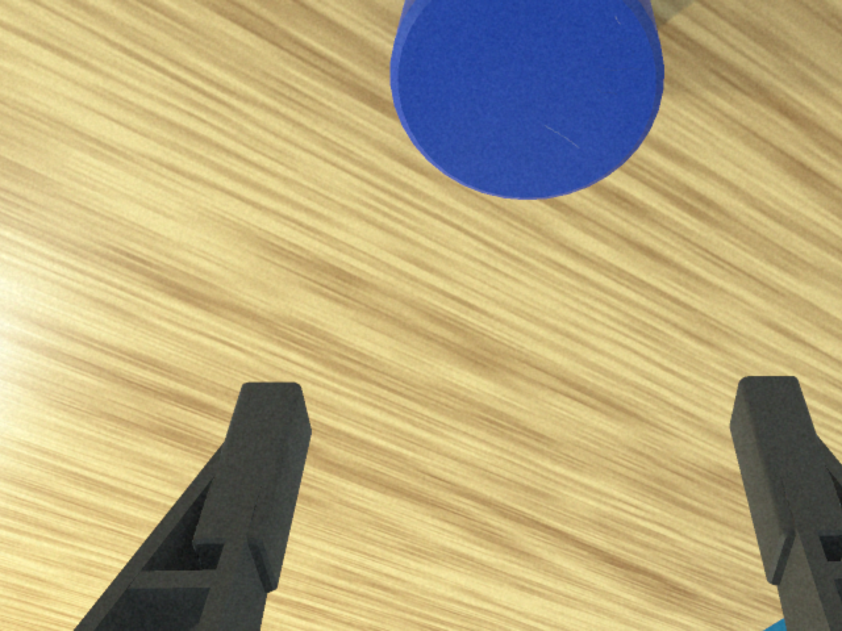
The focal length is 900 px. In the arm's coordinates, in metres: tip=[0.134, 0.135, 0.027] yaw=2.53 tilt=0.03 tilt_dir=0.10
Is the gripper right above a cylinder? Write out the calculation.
Cylinder: pixel (526, 90)
Where the gripper would land: (524, 141)
Offset right in the image ≈ 0.001 m
Offset up in the image ≈ 0.034 m
Image right, in the arm's axes = (cos(yaw), sin(yaw)) = (cos(2.53), sin(2.53)) = (-0.819, 0.574)
Image up, in the arm's axes = (-sin(yaw), cos(yaw)) = (-0.574, -0.819)
Move = offset right * image right + offset up * image up = 0.001 * (-0.819, 0.574) + 0.034 * (-0.574, -0.819) = (-0.020, -0.027) m
Goal = tip + move = (0.134, 0.135) + (-0.020, -0.027) = (0.114, 0.108) m
Length of the move = sqrt((-0.020)^2 + (-0.027)^2) = 0.034 m
Lined up (within 0.02 m)? 0.034 >= 0.02, so no
